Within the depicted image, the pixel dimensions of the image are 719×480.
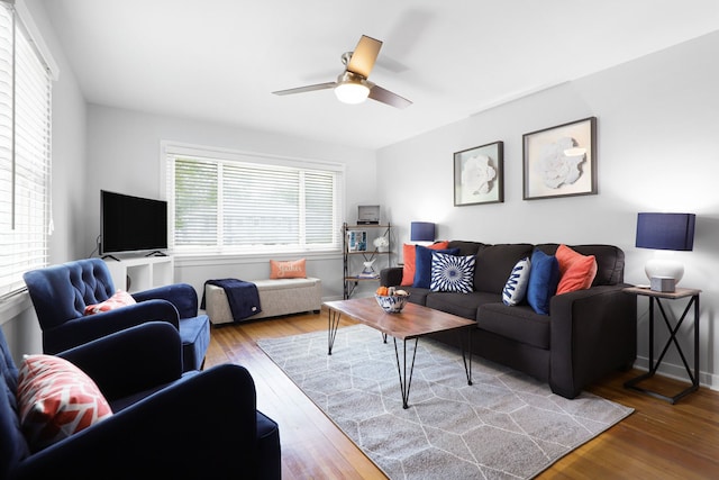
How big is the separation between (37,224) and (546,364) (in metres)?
3.31

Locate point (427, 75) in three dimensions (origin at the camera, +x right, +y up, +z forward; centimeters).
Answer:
(59, 141, 306)

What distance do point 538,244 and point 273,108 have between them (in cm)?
306

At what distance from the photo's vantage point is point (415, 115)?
4.11 meters

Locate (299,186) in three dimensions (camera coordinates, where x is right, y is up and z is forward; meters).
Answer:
(-0.87, 0.78, 5.14)

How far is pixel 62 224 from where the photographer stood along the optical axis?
2.73 metres

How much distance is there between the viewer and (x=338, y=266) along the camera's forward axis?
5.41 meters

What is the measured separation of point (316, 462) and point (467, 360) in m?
1.68

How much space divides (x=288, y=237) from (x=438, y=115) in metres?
2.58

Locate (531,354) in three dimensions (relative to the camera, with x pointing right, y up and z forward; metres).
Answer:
(1.18, -0.78, 2.42)

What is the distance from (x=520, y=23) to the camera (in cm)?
229

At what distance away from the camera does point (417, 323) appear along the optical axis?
241cm

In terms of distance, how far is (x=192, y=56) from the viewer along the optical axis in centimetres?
272

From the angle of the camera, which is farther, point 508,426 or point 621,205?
point 621,205

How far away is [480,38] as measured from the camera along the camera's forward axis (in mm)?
2475

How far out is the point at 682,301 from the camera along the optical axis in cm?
257

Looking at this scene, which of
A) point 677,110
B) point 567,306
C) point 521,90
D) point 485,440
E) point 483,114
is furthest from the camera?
point 483,114

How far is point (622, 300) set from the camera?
99.3 inches

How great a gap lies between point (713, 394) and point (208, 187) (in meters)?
5.02

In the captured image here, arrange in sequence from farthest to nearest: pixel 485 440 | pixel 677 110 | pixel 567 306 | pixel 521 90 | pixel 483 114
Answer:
pixel 483 114 > pixel 521 90 > pixel 677 110 > pixel 567 306 > pixel 485 440

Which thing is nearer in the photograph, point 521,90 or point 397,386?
point 397,386

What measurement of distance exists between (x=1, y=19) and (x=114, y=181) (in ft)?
8.29
